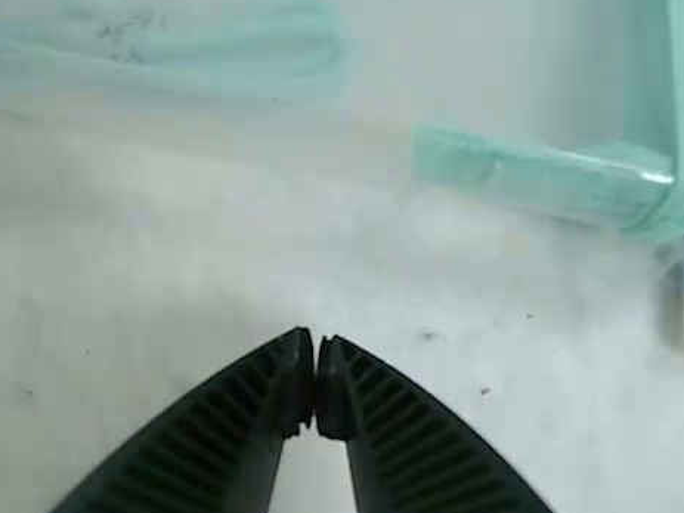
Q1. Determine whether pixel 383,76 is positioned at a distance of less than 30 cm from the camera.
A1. yes

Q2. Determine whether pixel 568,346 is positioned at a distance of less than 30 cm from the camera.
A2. yes

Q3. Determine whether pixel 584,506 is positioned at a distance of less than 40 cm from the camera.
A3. yes

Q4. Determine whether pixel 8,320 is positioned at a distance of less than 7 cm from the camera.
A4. no

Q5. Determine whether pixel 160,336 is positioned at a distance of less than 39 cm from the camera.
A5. yes

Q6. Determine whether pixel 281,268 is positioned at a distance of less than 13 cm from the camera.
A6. no

